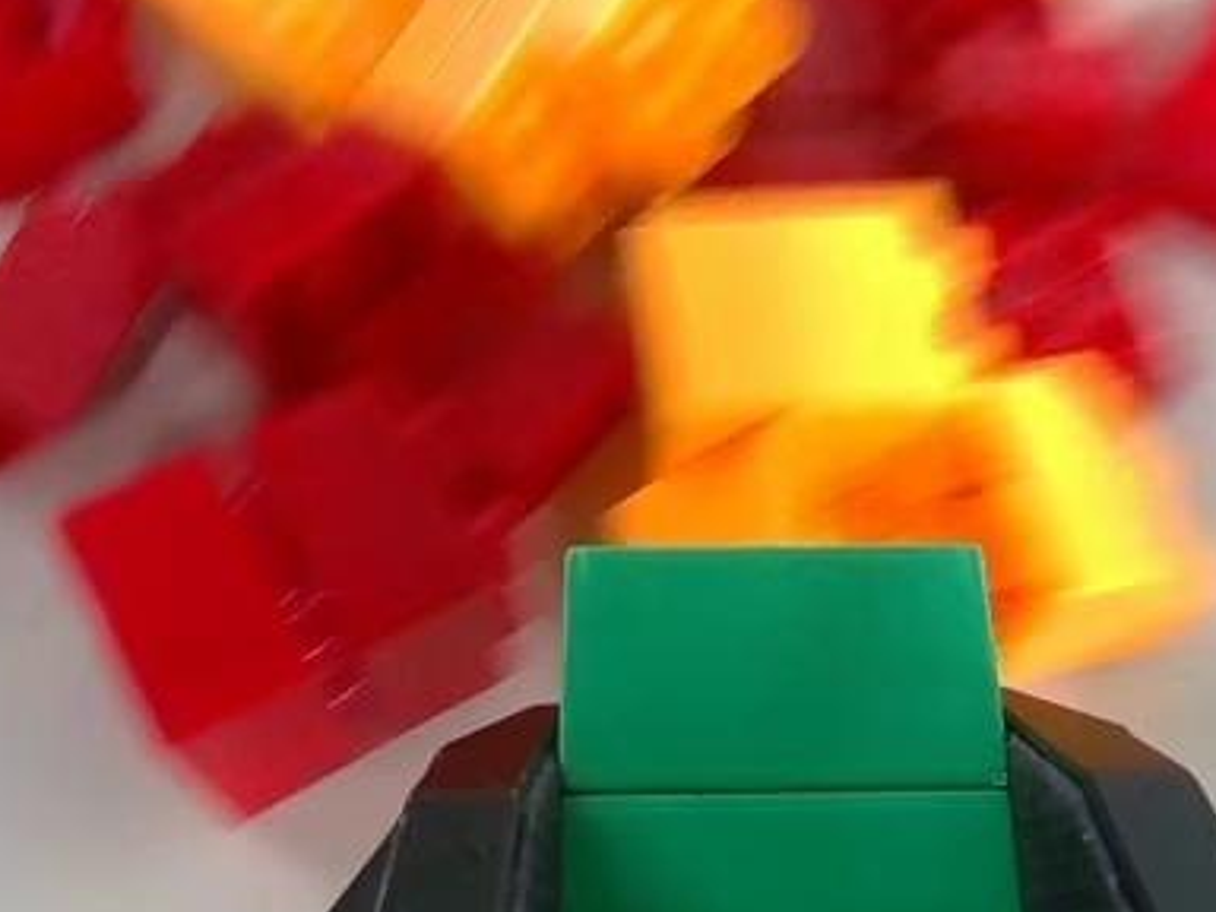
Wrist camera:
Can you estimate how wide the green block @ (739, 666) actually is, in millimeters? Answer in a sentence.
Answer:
The breadth of the green block @ (739, 666) is about 18 millimeters.
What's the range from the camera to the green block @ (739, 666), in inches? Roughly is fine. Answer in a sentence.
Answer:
Seen from the camera, the green block @ (739, 666) lies at a depth of 4 inches.
